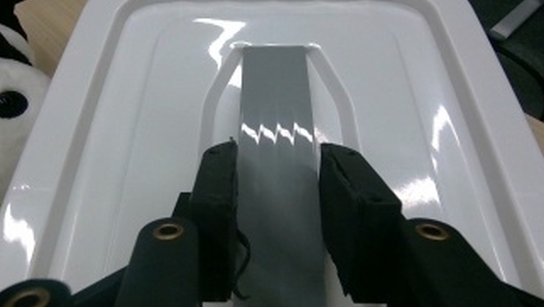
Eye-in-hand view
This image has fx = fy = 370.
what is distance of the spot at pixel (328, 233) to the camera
9.7 centimeters.
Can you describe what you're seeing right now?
My two black gripper fingers are over a glossy white plastic surface with a grey strip down its middle, and part of a black and white plush toy shows at the left edge.
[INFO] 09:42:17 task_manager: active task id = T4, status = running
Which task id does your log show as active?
The active task id is T4.
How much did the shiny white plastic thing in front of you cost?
Can't tell from the photo
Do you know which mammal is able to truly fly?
The bat
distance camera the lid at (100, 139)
16.7 centimeters.
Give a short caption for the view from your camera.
Black gripper over a glossy white panel
